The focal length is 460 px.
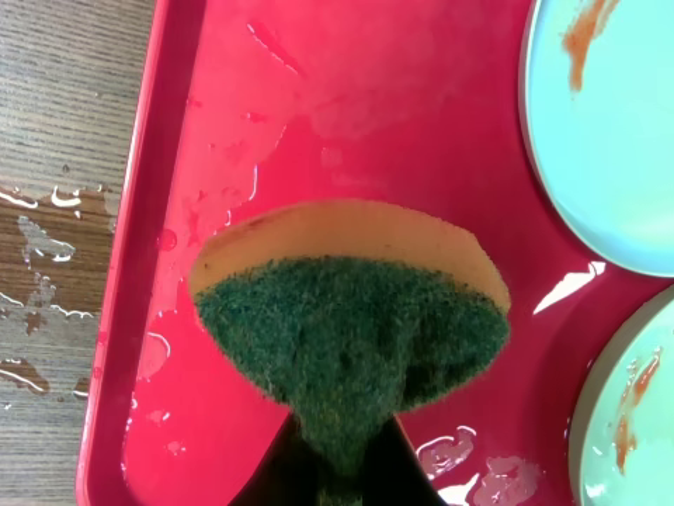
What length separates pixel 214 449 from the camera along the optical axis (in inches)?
7.90

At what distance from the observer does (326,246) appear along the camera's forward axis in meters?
0.079

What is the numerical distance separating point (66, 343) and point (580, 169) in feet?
0.775

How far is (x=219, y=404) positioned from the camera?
0.198m

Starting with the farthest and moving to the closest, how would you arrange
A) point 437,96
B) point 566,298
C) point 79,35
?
point 566,298 > point 437,96 > point 79,35

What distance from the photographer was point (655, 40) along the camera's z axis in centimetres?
20.6

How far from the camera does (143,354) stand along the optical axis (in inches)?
7.39

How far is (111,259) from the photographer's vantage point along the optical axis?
168 mm

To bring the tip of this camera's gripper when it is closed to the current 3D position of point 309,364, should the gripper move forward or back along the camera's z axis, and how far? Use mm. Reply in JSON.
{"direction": "back", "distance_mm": 20}

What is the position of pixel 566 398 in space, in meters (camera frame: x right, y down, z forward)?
(0.120, 0.076, 0.234)

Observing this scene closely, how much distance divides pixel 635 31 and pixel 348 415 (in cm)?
22.4

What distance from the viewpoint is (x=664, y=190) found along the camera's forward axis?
22.1cm

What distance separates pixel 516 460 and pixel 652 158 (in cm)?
16.6

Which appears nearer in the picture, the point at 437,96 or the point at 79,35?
the point at 79,35

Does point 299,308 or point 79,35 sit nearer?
point 299,308

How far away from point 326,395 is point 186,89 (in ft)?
0.469

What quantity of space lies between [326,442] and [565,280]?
0.615 feet

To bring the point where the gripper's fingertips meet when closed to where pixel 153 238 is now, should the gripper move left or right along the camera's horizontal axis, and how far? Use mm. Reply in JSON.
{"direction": "left", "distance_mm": 72}

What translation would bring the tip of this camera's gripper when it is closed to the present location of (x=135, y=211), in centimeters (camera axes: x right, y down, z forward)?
(-7.5, -4.9, 7.5)

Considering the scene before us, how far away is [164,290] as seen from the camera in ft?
0.608

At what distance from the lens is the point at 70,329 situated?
182mm

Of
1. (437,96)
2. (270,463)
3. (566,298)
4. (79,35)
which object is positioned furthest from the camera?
(566,298)

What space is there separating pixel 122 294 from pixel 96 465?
7.2cm

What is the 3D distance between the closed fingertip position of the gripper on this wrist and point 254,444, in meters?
0.127

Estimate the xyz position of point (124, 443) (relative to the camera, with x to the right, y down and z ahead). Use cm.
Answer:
(-9.0, 8.0, 19.2)

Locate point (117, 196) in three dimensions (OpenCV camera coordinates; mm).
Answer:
(-85, -22, 178)

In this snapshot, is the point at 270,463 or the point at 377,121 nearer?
the point at 270,463
